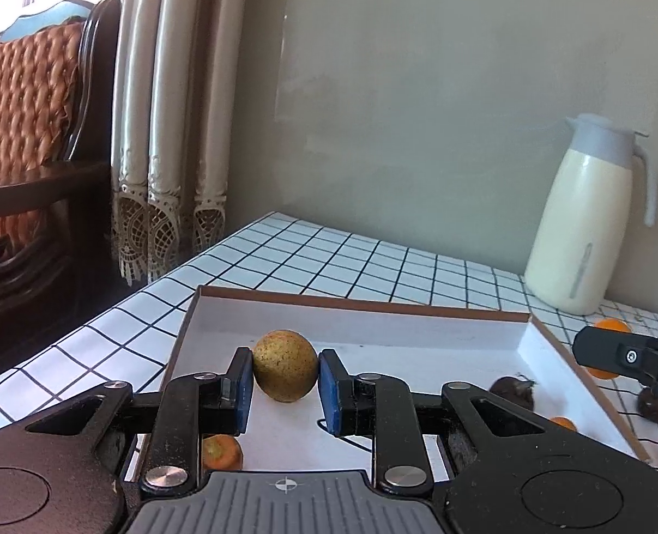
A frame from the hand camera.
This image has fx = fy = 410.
Q1. Give a pixel on the white box, and its distance along the optical axis in m.
A1. (527,348), 0.382 metres

Q2. For this image, determine the depth of the point at (471,248). Reply in plain English.
A2. From the lens, the point at (471,248) is about 0.639 metres away.

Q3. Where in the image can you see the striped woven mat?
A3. I don't see a striped woven mat.

Q4. Check if the speckled yellow-brown fruit is closer to camera than the point at (572,80).
A4. yep

